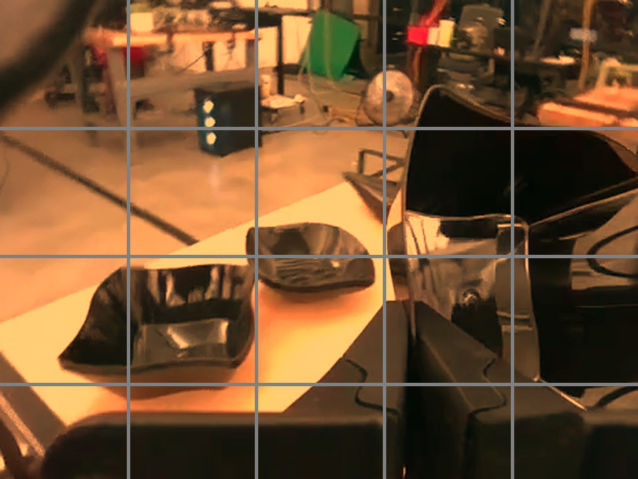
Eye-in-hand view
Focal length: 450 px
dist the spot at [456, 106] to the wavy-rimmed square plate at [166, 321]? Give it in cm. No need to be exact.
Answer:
Best guess: 21 cm.
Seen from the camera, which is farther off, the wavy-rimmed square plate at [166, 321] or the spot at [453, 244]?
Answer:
I'd go with the wavy-rimmed square plate at [166, 321].
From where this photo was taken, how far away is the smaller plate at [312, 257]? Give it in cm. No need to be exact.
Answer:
About 33 cm.
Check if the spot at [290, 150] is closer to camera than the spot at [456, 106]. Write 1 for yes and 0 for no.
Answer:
0
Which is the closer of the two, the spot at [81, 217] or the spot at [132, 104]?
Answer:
The spot at [81, 217] is in front.
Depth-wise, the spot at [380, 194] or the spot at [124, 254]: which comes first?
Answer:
The spot at [380, 194], I think.
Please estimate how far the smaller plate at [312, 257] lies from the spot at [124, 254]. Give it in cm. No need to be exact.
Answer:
I'd say 209 cm.
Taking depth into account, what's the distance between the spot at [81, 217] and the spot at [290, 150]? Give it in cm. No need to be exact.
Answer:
Estimated: 162 cm.
